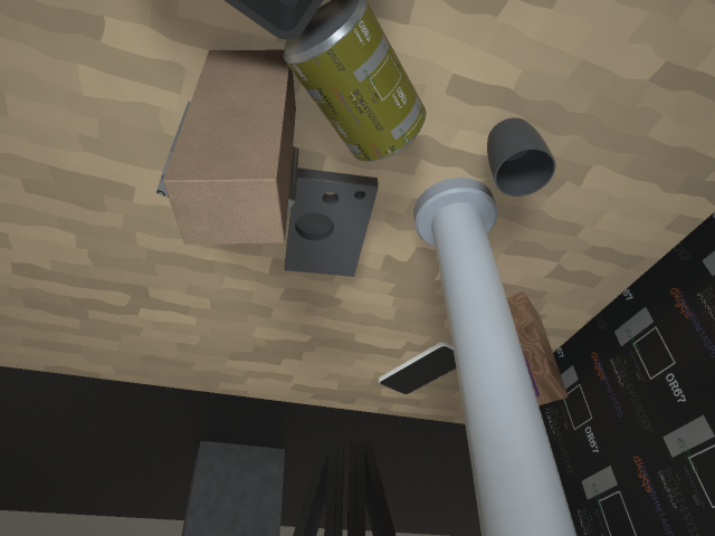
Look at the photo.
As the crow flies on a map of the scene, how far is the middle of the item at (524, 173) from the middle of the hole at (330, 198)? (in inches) 7.4
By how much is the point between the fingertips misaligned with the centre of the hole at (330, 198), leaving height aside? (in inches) 8.8
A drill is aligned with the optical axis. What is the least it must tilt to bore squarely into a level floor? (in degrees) 48
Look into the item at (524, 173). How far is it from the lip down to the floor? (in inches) 1.9
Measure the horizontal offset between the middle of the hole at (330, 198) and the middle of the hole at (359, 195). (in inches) 1.2
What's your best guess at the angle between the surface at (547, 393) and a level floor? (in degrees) 0
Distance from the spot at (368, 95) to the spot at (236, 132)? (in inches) 4.1
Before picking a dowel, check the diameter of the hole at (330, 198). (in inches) 0.7
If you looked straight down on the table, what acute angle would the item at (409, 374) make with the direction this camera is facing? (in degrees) 44
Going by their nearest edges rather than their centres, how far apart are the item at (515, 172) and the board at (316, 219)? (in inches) 4.4
